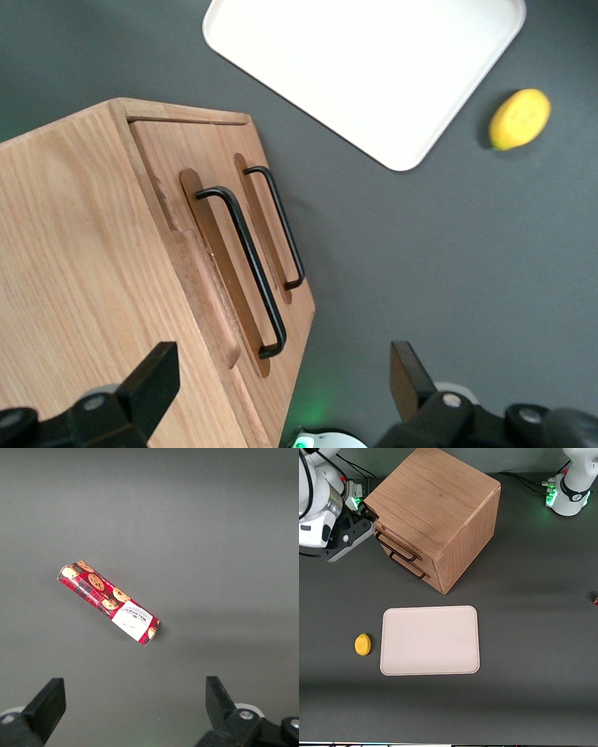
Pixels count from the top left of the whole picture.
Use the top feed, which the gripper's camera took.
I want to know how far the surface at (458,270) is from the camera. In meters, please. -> 0.565 meters
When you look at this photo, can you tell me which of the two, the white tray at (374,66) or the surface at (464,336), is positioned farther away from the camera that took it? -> the surface at (464,336)
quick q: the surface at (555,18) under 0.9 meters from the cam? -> yes
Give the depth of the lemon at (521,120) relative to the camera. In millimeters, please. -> 459 millimeters
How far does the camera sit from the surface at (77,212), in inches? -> 10.4 inches
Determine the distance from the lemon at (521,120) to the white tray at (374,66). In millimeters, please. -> 205 millimeters
